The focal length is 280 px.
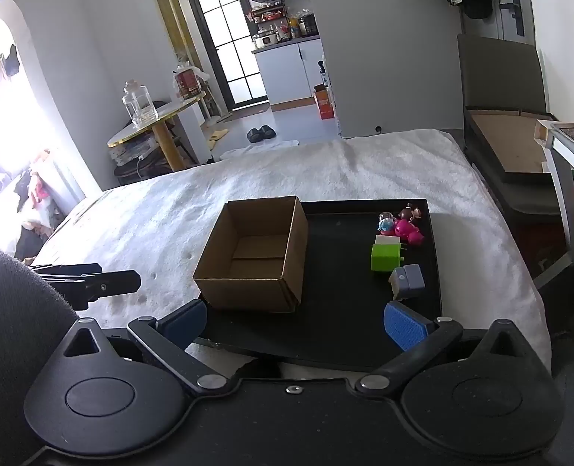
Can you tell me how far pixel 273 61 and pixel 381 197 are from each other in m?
2.390

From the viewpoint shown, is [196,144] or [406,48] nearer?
[406,48]

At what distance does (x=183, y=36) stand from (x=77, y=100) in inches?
72.17

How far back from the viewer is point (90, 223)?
3.030ft

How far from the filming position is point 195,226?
66.5 cm

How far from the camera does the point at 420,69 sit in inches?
48.86

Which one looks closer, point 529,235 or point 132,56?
point 529,235

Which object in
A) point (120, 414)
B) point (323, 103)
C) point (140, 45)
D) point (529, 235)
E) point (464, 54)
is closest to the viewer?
point (120, 414)

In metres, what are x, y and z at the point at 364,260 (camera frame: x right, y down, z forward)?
(0.129, 0.045, 0.445)

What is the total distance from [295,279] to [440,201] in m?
0.337

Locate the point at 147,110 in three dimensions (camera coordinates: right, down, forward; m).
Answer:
(-0.552, -0.482, 0.913)

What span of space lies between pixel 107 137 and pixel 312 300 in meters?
1.835

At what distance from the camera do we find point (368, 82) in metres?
1.377

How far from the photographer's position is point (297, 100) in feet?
8.404

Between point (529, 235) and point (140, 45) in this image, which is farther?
point (140, 45)

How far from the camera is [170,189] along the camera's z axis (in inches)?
35.41

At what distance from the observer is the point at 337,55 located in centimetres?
130.1

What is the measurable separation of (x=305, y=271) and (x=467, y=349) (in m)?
0.392

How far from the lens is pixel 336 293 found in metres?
0.412

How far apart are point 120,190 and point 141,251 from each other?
597mm

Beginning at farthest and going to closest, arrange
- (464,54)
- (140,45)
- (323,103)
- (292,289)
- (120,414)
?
(323,103), (140,45), (464,54), (292,289), (120,414)

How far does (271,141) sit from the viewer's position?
206.3 centimetres

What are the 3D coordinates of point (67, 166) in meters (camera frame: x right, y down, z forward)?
(-1.473, -0.447, 1.375)
